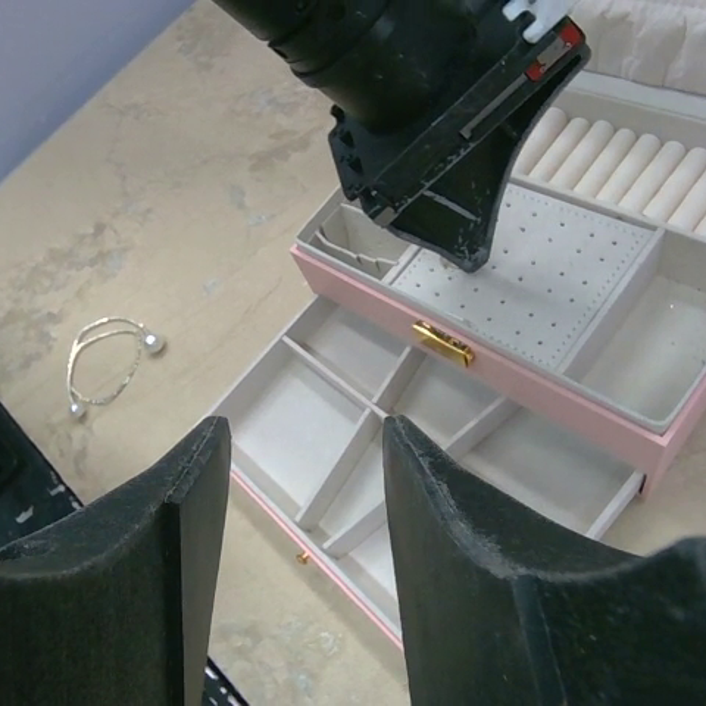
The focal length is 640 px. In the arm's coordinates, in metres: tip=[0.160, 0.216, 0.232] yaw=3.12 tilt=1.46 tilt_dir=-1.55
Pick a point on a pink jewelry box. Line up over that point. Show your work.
Pink jewelry box: pixel (553, 359)
Spot straight below the gripper: (451, 610)
Error right in the image ≈ 0.069 m
Error up in the image ≈ 0.094 m
Image right, in the arm's axes = (cos(yaw), sin(yaw)) = (cos(3.12), sin(3.12)) = (-1.000, 0.022)
Image up, in the arm's axes = (-sin(yaw), cos(yaw)) = (-0.022, -1.000)
Move = error right · image right + error up · image up = 0.069 · (-1.000, 0.022) + 0.094 · (-0.022, -1.000) = (-0.071, -0.092) m
Goal = tip + move = (0.160, 0.216) + (-0.071, -0.092) = (0.089, 0.124) m
Length of the move = √((-0.071)² + (-0.092)²) = 0.116 m
Lined up before the move (within 0.02 m)? 0.116 ≥ 0.02, so no
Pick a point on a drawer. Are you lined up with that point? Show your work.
Drawer: pixel (337, 375)
Spot straight below the gripper: (451, 610)
Error right in the image ≈ -0.056 m
Error up in the image ≈ 0.146 m
Image right, in the arm's axes = (cos(yaw), sin(yaw)) = (cos(3.12), sin(3.12)) = (-1.000, 0.022)
Image up, in the arm's axes = (-sin(yaw), cos(yaw)) = (-0.022, -1.000)
Move = error right · image right + error up · image up = -0.056 · (-1.000, 0.022) + 0.146 · (-0.022, -1.000) = (0.053, -0.147) m
Goal = tip + move = (0.160, 0.216) + (0.053, -0.147) = (0.213, 0.069) m
Length of the move = √(0.053² + (-0.147)²) = 0.156 m
Lined up (within 0.02 m)? 0.156 ≥ 0.02, so no
